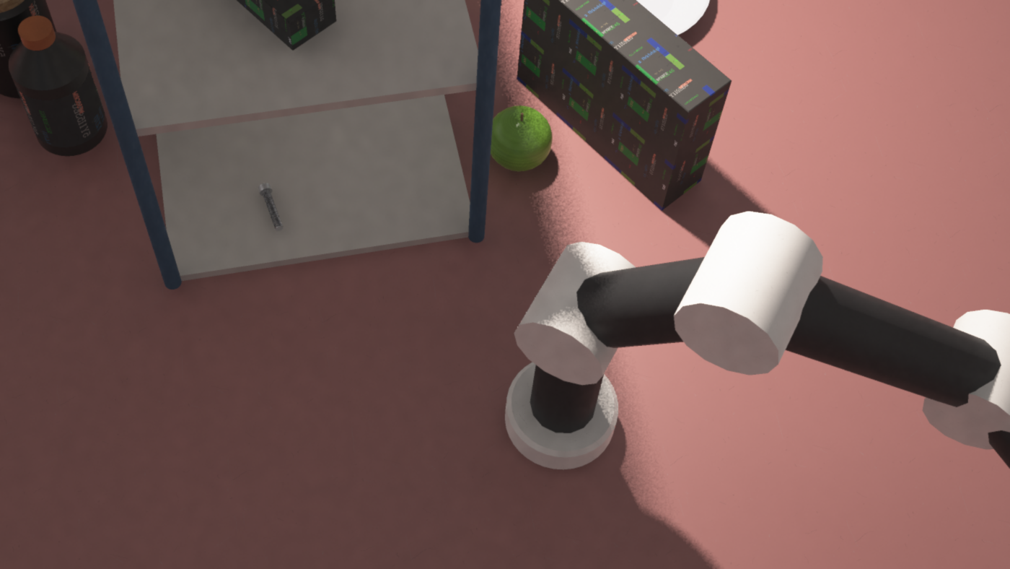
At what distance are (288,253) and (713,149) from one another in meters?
0.442

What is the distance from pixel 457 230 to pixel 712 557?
39.0cm

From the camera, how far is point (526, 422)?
1.188 m

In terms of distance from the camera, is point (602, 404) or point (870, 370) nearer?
point (870, 370)

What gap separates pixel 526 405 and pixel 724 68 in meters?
0.468

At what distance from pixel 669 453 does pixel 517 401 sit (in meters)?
0.145

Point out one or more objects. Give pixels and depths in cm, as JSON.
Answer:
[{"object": "bottle", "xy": [57, 89], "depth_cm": 125.9}, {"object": "bolt", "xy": [270, 205], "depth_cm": 130.5}]

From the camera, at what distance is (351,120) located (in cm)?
137.3

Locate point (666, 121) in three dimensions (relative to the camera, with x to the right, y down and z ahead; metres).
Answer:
(0.147, -0.149, 1.247)

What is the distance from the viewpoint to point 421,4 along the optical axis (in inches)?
45.54

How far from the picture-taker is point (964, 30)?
148.8cm

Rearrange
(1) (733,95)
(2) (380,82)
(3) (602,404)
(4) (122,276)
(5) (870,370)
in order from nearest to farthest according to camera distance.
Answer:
1. (5) (870,370)
2. (2) (380,82)
3. (3) (602,404)
4. (4) (122,276)
5. (1) (733,95)

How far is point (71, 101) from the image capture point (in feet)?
4.205

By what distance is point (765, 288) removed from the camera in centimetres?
88.6

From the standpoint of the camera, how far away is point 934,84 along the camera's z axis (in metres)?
1.448

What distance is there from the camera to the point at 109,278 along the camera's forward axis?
4.194ft

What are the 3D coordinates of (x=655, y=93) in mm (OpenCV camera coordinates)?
(136, -173, 1234)

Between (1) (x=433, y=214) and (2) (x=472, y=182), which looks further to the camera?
(1) (x=433, y=214)
